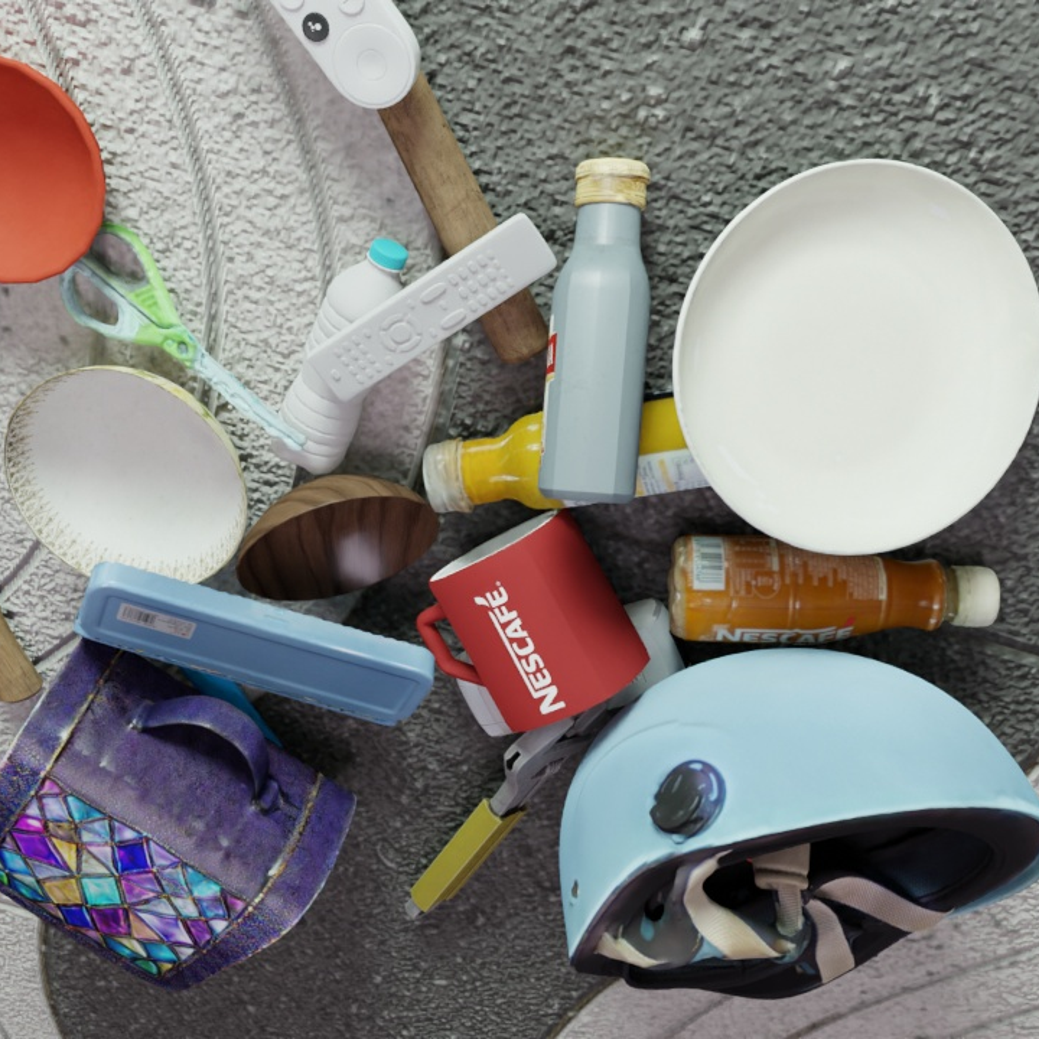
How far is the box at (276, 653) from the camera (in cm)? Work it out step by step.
Opposite edges: (85, 598), (429, 694)
Real size across the line of sight ≈ 21.3 cm
Size in pixels = √((429 - 85)² + (694 - 598)²) = 357 px
Focal length ≈ 1320 px
Depth = focal length × real size / size in pixels = 1320 × 21.3 / 357 = 78.8 cm
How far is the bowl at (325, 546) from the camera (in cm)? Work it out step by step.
Opposite edges: (237, 579), (437, 512)
Real size across the line of sight ≈ 12.0 cm
Size in pixels = √((437 - 237)² + (579 - 512)²) = 211 px
Depth = focal length × real size / size in pixels = 1320 × 12.0 / 211 = 75.1 cm
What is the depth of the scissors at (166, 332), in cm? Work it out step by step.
Opposite edges: (107, 222), (297, 451)
Real size across the line of sight ≈ 16.2 cm
Size in pixels = √((297 - 107)² + (451 - 222)²) = 298 px
Depth = focal length × real size / size in pixels = 1320 × 16.2 / 298 = 71.8 cm
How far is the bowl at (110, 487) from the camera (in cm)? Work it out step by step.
Opposite edges: (4, 473), (243, 473)
Real size across the line of sight ≈ 13.8 cm
Size in pixels = 243 - 4 = 239 px
Depth = focal length × real size / size in pixels = 1320 × 13.8 / 239 = 76.2 cm
